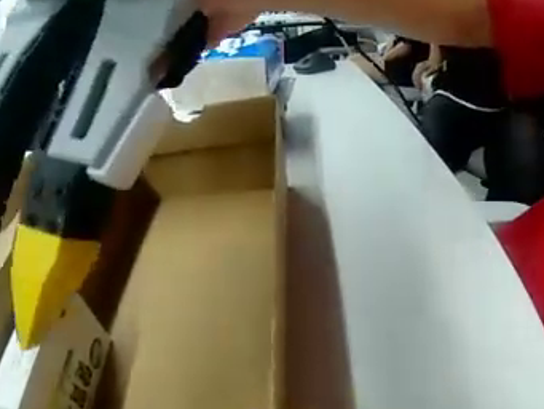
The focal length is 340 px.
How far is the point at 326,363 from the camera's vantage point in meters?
0.17

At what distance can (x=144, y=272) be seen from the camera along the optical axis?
0.25m

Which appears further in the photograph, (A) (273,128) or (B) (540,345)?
(A) (273,128)

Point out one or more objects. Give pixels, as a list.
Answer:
- upright cardboard lid [278, 251]

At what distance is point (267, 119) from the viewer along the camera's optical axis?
285mm

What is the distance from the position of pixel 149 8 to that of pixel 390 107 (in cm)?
44.4

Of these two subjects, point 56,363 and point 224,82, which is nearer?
point 56,363

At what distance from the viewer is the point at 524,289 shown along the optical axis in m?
0.19

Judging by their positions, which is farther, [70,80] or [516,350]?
[516,350]

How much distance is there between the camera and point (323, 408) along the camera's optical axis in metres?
0.15

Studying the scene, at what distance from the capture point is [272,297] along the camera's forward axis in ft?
0.70

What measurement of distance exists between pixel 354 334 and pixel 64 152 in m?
0.18

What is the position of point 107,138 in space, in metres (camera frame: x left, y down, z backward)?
(0.047, -0.021, -0.089)

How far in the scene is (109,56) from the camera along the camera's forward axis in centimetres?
9.0

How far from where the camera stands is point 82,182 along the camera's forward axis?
91 mm

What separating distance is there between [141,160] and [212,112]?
0.19 m

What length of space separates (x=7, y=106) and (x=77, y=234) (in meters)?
0.07

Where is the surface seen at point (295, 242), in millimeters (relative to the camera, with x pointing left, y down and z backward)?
(-19, 29, -260)
